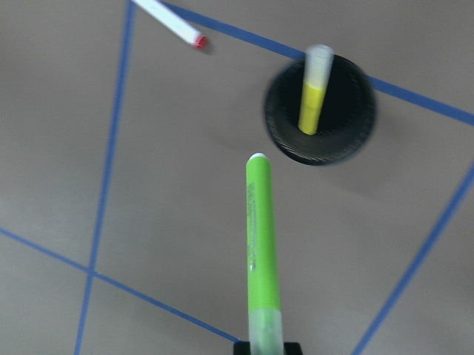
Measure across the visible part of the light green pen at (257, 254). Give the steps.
Actual span ~ 1.3 cm
Edge pixels: (247, 255), (275, 253)
Apparent span = sqrt((275 - 247)**2 + (255 - 253)**2) = 28 px
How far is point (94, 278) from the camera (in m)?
0.542
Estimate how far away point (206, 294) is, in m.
0.491
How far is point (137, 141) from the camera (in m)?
0.441
